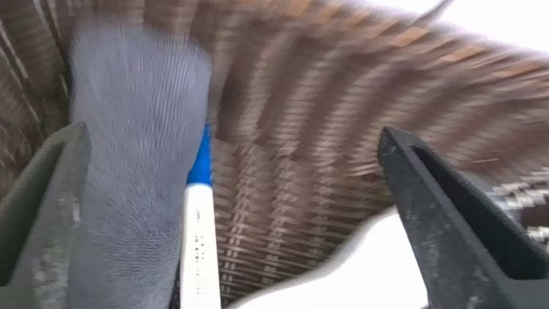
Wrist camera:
A straight line from the surface at (85, 243) to the surface at (369, 175) would be 15.3 cm long.
The vector from the surface at (348, 7) to the surface at (5, 53) has a length of 14.0 cm.
Along the camera's viewing axis, the surface at (85, 243) is 17.4 cm out.
The range from the camera to the surface at (351, 123) is 22.7 cm.
